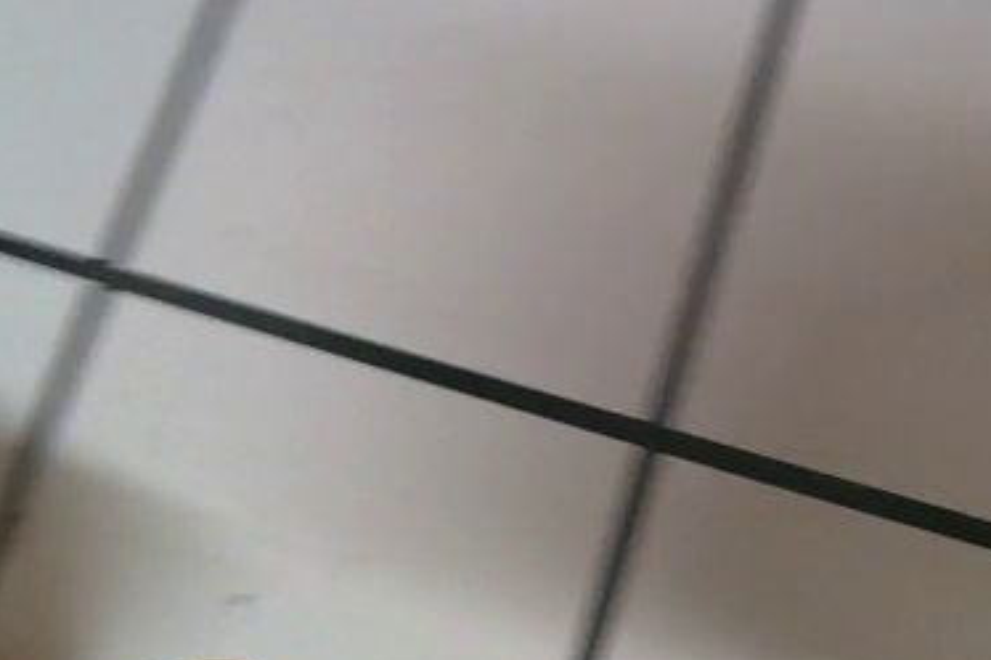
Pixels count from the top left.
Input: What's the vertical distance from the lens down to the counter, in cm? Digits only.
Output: 16.0
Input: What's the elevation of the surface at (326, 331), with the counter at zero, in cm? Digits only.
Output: 0.0
